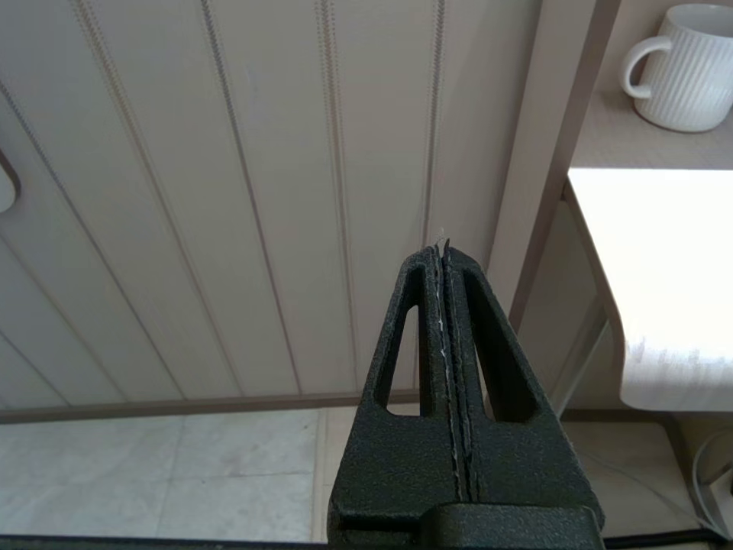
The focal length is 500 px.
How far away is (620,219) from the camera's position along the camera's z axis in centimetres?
40.6

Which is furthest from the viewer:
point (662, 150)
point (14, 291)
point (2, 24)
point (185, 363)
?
point (185, 363)

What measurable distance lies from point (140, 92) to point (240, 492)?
0.75 meters

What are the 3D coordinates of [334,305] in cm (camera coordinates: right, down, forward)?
(-5.3, 5.4, 86.7)

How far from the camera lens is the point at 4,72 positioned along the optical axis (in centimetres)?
58.6

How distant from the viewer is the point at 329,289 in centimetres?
83.8

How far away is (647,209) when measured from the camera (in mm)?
416

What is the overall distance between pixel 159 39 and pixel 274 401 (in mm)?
746

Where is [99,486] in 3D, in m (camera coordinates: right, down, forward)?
(-0.531, 0.425, 1.018)

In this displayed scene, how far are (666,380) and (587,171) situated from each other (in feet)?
0.70

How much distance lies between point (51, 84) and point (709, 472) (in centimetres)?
126.0

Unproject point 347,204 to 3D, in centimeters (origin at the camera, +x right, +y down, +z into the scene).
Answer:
(-2.5, -9.9, 71.1)

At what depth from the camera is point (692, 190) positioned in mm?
435

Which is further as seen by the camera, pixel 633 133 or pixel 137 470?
pixel 137 470

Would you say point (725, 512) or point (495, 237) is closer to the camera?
point (495, 237)

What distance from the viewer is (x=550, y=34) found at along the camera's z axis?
18.29 inches

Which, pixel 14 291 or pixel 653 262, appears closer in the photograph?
pixel 653 262

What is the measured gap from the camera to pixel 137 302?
2.831 ft

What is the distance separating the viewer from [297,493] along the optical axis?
970 millimetres

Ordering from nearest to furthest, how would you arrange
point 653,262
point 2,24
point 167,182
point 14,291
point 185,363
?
1. point 653,262
2. point 2,24
3. point 167,182
4. point 14,291
5. point 185,363

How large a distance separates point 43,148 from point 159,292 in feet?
0.91

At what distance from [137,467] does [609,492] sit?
0.96 metres

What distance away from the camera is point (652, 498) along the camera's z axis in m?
0.95
